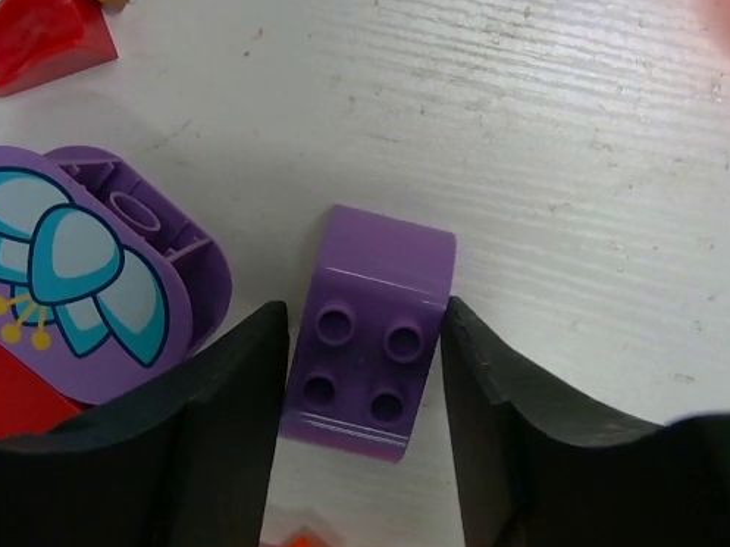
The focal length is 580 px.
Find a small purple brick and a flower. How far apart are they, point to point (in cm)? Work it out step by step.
Small purple brick: pixel (367, 328), depth ≈ 13.1 cm
Flower: pixel (52, 269), depth ≈ 12.0 cm
Difference across the image ≈ 6.7 cm
Depth difference = 13.1 − 12.0 = 1.1 cm
Distance = √(difference across the image² + depth difference²) = √(6.7² + 1.1²) = 6.8 cm
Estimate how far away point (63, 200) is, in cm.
11.8
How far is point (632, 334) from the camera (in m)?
0.151
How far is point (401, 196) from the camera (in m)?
0.147
